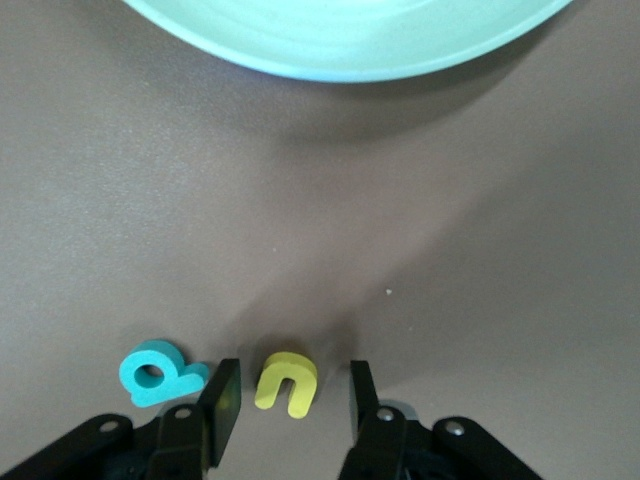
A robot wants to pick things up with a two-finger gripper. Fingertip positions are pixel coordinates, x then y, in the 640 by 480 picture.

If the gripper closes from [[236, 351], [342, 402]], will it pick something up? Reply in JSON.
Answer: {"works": true}

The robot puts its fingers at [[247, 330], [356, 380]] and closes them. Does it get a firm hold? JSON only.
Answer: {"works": false, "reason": "slips"}

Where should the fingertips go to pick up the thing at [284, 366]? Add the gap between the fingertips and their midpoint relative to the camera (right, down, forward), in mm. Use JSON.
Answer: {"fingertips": [[234, 369], [339, 394]], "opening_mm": 45, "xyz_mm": [-15, 59, 161]}

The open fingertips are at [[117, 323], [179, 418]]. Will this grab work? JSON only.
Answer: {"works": true}

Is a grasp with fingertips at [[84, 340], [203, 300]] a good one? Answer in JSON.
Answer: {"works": false, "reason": "misses"}

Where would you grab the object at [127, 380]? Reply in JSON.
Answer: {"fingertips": [[139, 317], [187, 412]]}

